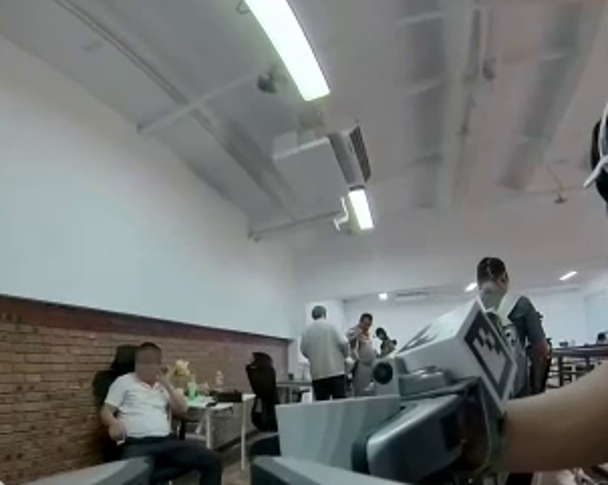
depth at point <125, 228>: 191.9 cm
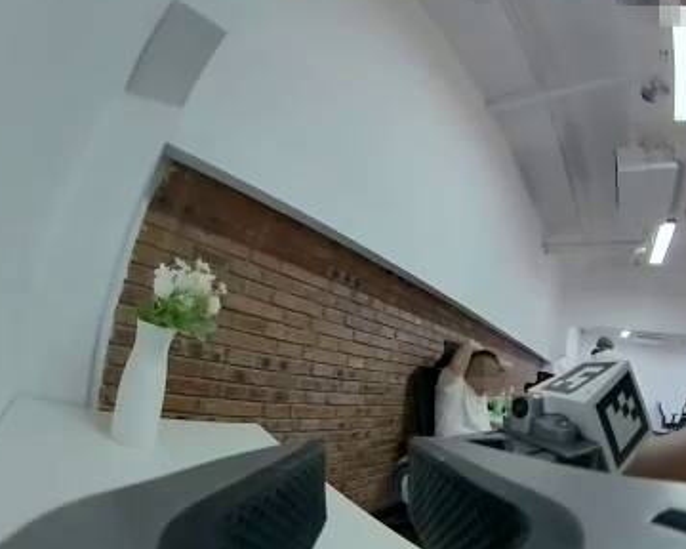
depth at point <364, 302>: 125.1 cm
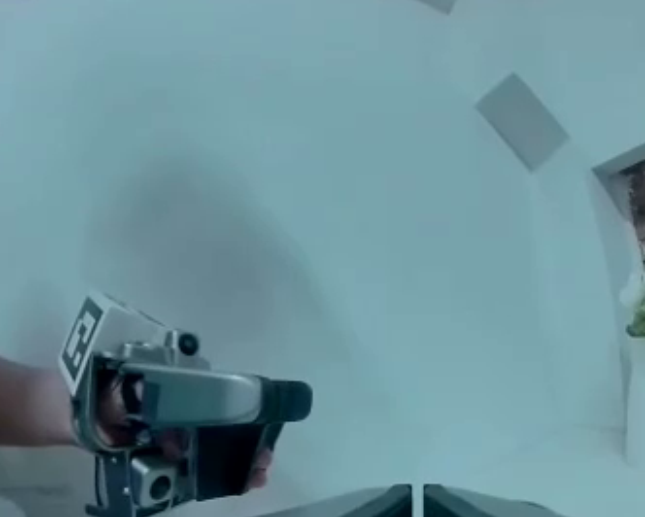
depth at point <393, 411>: 43.1 cm
